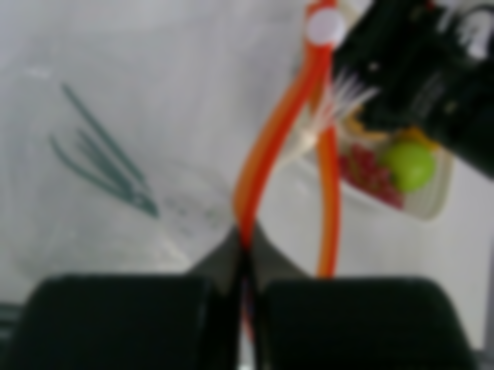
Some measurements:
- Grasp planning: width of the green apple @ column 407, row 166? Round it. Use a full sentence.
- From the image, the width of the green apple @ column 407, row 166 is estimated at 7 cm.
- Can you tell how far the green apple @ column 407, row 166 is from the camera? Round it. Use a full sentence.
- The green apple @ column 407, row 166 sits 47 cm from the camera.
